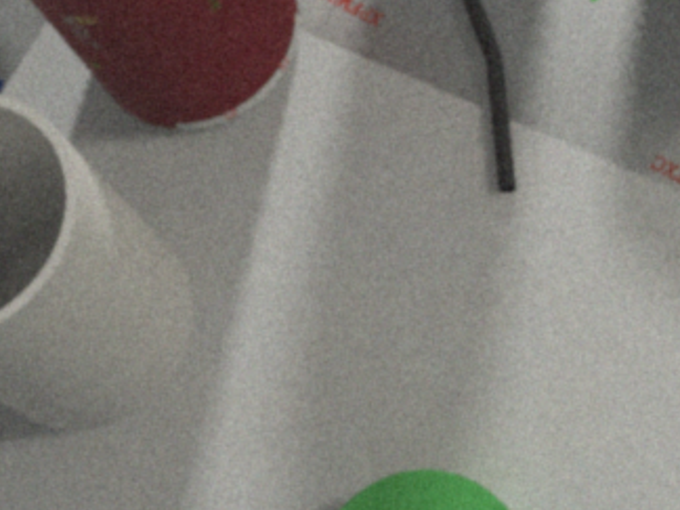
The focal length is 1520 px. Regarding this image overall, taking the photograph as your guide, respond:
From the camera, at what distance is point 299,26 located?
0.52 m

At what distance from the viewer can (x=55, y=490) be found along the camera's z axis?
489 millimetres

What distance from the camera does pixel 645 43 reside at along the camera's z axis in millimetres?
497

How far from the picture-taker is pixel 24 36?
55.4cm
